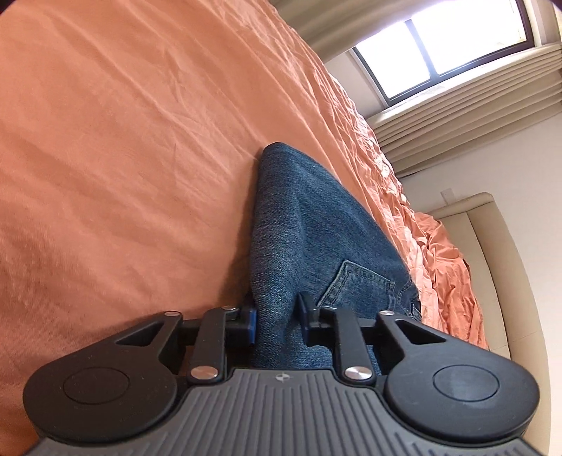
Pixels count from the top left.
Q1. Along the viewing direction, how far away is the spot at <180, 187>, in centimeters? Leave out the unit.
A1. 12.9

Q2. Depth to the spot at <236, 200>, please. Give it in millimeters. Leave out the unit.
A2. 166

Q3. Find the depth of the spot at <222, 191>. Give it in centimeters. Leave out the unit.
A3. 15.7

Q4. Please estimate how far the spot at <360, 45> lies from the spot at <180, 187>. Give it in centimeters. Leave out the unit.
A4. 171.7

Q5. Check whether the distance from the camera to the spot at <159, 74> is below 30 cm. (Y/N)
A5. Y

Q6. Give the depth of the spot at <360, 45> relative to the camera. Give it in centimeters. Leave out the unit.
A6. 127.4

